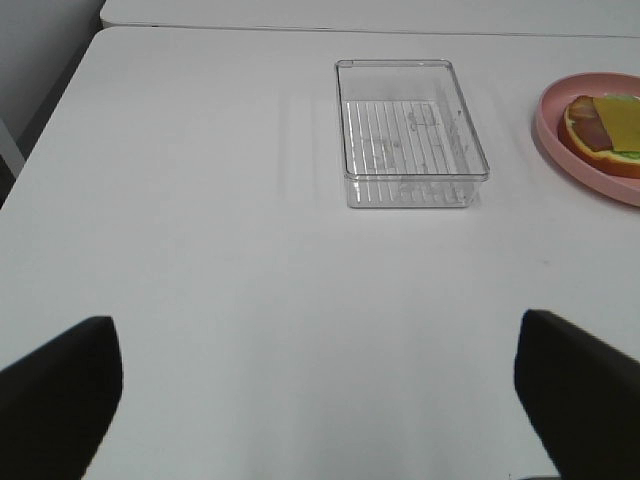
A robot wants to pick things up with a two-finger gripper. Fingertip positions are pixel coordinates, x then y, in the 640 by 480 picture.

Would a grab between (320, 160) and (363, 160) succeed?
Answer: Yes

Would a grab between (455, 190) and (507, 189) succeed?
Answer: No

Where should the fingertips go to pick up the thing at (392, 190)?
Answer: [[439, 147], [488, 151]]

